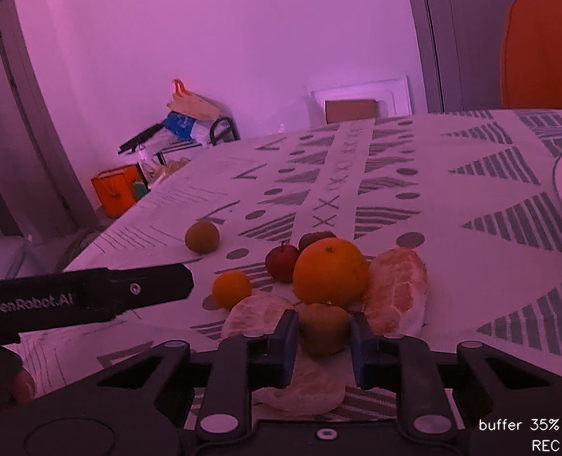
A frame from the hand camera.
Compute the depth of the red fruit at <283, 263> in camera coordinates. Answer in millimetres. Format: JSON {"answer_mm": 219}
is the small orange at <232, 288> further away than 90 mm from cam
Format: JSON {"answer": true}
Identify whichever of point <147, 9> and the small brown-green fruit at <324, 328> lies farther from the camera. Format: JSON {"answer": "point <147, 9>"}
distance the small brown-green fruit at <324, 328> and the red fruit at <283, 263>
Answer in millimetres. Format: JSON {"answer_mm": 94}
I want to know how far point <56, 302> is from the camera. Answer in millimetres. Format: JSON {"answer_mm": 122}
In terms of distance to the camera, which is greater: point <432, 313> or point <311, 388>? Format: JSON {"answer": "point <432, 313>"}
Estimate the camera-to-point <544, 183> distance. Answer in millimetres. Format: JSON {"answer_mm": 223}
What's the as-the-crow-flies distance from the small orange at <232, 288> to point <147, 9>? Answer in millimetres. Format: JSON {"answer_mm": 2030}
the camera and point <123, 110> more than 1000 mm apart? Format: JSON {"answer": true}
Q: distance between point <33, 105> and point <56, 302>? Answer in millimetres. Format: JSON {"answer_mm": 2703}
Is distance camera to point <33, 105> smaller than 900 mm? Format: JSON {"answer": false}
